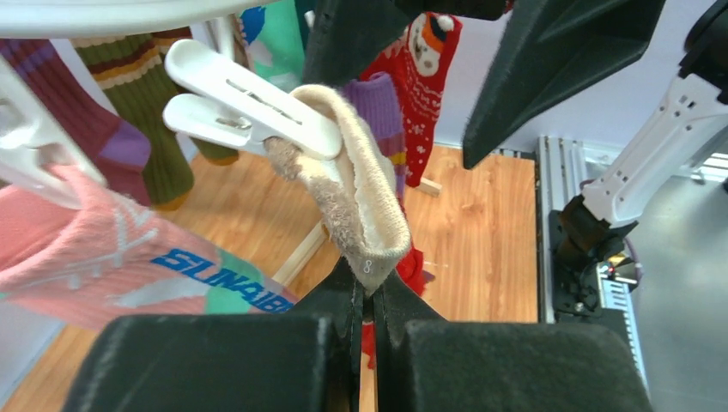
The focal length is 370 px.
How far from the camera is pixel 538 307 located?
57.5 centimetres

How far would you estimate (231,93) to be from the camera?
111mm

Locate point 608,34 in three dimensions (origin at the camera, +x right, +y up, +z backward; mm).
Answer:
(79, 58, -122)

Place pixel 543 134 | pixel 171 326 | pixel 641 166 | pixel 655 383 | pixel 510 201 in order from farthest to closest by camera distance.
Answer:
pixel 543 134
pixel 510 201
pixel 655 383
pixel 641 166
pixel 171 326

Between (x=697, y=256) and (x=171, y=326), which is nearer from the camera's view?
(x=171, y=326)

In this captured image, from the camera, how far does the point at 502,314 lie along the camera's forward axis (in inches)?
22.33

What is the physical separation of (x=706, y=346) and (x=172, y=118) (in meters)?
0.730

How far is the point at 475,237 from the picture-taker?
656 millimetres

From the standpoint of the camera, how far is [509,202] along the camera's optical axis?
703 millimetres

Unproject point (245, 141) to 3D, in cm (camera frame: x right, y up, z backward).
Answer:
(-3.9, 2.1, -11.6)

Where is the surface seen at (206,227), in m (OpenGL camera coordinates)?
(-0.301, -0.033, -0.678)

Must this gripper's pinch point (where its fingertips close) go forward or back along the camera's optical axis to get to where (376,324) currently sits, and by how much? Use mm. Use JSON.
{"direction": "back", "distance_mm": 76}

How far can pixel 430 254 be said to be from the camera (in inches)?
25.01

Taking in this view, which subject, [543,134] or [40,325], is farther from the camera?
[543,134]

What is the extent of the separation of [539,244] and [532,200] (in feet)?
0.325

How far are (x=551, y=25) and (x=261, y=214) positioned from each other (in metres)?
0.651

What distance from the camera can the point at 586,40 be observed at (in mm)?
121

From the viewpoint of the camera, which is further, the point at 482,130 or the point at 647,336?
the point at 647,336

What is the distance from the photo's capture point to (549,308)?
567 millimetres

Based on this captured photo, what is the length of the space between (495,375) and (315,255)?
61.9 centimetres

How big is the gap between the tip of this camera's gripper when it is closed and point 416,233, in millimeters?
521

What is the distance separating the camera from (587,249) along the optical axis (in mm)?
523

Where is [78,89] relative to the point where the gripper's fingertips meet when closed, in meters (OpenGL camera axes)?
(-0.288, 0.137, -0.212)

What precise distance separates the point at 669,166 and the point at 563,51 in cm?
41.8

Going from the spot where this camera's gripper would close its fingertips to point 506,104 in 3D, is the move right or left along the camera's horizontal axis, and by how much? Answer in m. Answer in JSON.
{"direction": "right", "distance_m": 0.038}

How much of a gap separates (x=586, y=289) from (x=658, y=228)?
22.0 centimetres

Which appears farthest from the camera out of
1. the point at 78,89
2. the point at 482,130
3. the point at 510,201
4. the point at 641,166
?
the point at 510,201
